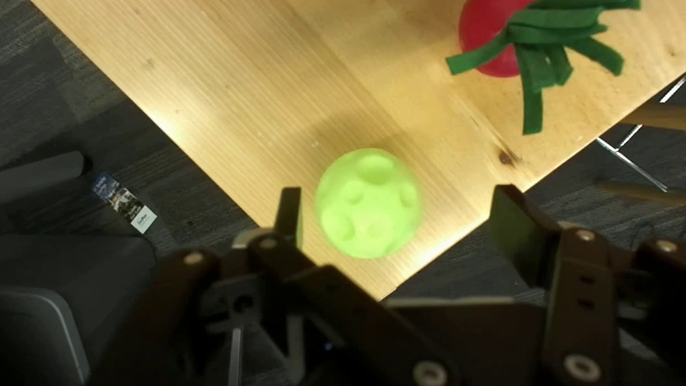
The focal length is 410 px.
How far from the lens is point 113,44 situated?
273 millimetres

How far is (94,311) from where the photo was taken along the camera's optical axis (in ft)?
3.23

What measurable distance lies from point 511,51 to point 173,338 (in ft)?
0.63

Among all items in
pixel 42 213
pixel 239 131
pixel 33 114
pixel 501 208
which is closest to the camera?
pixel 501 208

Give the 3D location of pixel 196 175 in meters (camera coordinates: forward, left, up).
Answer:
(1.236, 0.442, 0.053)

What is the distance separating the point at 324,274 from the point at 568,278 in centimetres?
5.5

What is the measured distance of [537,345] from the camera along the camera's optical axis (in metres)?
0.08

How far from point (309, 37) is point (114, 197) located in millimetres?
1246

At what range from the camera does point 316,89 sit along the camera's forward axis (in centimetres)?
26.7

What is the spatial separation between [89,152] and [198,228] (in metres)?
0.40

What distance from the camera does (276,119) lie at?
0.28 m

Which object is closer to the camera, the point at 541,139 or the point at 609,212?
the point at 541,139

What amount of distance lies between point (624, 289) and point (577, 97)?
178 mm

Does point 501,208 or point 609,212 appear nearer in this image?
point 501,208

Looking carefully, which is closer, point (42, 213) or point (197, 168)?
point (197, 168)

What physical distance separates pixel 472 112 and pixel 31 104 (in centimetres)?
141.7

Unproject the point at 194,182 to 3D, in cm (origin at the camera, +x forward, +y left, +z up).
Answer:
(124.3, 45.1, 3.3)

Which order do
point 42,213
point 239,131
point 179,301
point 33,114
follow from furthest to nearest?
point 42,213 → point 33,114 → point 239,131 → point 179,301

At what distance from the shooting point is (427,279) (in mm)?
1284

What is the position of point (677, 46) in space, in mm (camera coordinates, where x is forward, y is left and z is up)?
(237, -191, 84)

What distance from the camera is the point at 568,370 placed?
67mm

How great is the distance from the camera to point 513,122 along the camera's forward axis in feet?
0.85

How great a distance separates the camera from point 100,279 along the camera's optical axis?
1040mm
